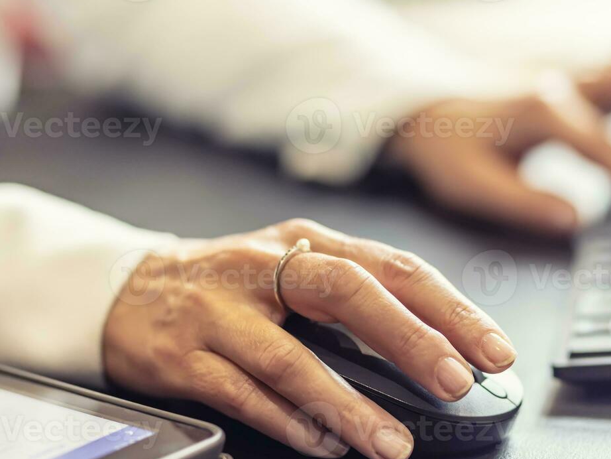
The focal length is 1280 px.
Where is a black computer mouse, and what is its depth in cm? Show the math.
Position in the image: (413, 398)
Opposite edges: (284, 326), (506, 434)
Size in pixels = sqrt((506 - 284)^2 + (434 - 326)^2) = 247 px
Physical size ≈ 7.7 cm
Distance = focal length * physical size / size in pixels = 1280 * 7.7 / 247 = 39.9 cm
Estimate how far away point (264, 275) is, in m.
0.43
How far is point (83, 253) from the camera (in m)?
0.47
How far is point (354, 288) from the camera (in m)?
0.41
